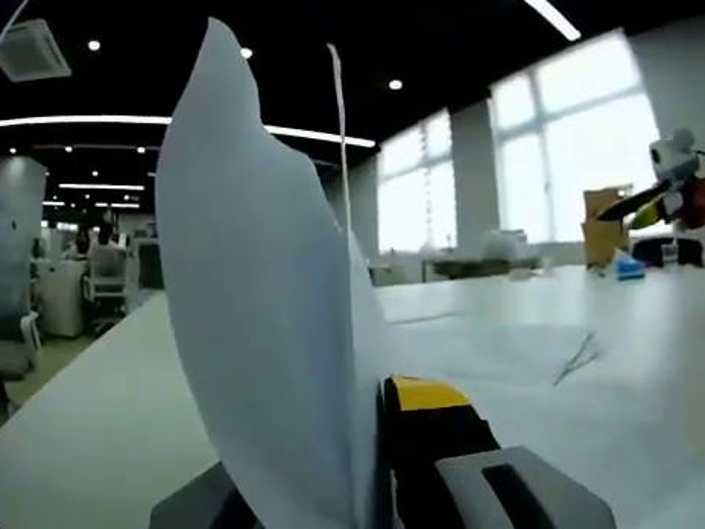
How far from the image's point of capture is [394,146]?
15.432 feet

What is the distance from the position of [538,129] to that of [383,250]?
3.04 meters

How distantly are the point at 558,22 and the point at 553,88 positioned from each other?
830mm

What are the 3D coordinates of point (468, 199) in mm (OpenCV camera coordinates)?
(1300, -707, 3367)

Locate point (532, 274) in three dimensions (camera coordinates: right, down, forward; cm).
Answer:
(91.0, 7.1, 144.9)

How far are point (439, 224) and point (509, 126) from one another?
150.7cm

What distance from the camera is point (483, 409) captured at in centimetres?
22.1

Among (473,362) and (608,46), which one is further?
(608,46)

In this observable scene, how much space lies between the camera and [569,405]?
0.637 ft

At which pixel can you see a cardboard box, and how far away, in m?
[602, 247], 1.340 m

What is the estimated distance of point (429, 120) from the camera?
3.93 metres

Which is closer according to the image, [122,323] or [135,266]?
[122,323]

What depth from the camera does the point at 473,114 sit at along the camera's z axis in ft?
10.44

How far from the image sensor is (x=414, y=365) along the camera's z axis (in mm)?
343

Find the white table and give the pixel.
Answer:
[87, 423]

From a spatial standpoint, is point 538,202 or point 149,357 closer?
point 149,357

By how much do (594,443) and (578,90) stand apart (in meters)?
3.08

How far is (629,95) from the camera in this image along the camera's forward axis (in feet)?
5.09

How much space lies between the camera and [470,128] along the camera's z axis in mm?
3243
